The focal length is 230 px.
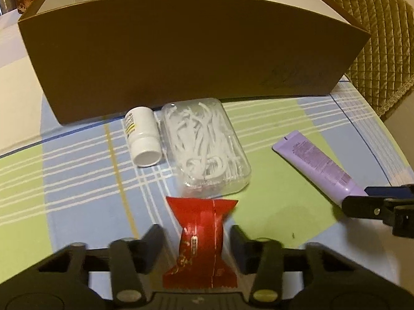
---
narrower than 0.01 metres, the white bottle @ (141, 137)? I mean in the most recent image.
No.
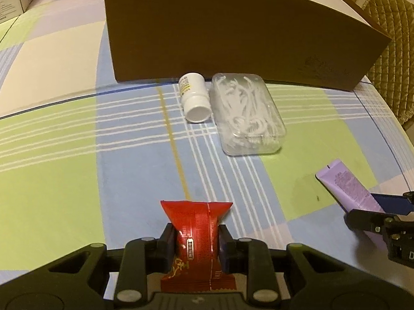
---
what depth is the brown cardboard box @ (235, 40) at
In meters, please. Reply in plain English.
The depth of the brown cardboard box @ (235, 40) is 0.202 metres.
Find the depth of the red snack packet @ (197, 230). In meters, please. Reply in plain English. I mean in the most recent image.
The range from the camera to the red snack packet @ (197, 230) is 0.141 metres.
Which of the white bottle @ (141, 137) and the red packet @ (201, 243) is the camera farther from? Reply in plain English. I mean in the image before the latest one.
Between the white bottle @ (141, 137) and the red packet @ (201, 243), the object deeper in the scene is the white bottle.
